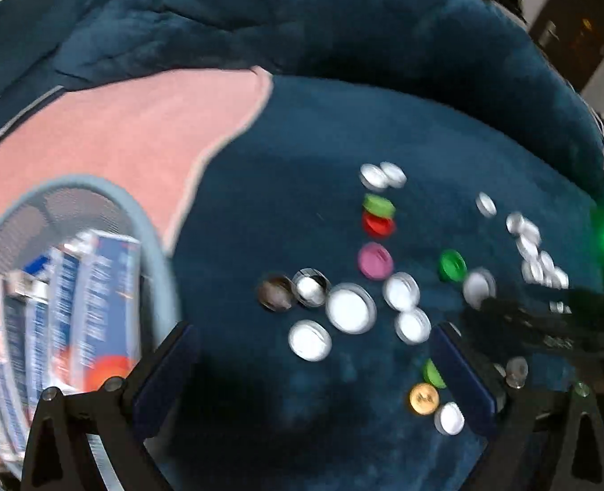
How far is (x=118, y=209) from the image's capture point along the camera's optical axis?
166mm

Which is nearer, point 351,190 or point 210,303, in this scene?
point 210,303

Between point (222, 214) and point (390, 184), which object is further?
point (390, 184)

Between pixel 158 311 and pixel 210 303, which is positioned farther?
pixel 210 303

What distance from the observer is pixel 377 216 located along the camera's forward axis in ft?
0.91

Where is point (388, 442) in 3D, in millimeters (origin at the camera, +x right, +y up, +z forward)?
(73, -174, 187)

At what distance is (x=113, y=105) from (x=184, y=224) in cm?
32.6

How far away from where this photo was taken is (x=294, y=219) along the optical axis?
0.921 ft

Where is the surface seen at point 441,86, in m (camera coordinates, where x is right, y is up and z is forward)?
(0.295, 0.343, 0.461)

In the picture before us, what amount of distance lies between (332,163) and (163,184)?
206mm

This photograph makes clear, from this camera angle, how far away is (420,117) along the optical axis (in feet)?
1.48

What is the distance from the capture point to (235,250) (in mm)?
254

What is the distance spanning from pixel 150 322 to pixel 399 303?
209mm

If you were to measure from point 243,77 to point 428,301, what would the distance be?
1.581 ft

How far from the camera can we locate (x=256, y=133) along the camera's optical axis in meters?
0.35

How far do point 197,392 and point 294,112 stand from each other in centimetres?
38.9

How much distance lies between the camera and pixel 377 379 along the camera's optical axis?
0.21 m

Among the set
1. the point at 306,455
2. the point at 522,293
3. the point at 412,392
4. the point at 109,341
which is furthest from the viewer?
the point at 522,293

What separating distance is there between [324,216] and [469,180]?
27.2cm

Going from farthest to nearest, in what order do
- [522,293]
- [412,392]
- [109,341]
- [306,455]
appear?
1. [522,293]
2. [412,392]
3. [306,455]
4. [109,341]

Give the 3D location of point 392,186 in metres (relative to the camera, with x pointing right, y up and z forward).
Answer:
(0.112, 0.074, 0.326)

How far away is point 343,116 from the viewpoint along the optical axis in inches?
15.88

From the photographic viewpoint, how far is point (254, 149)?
32.9 cm
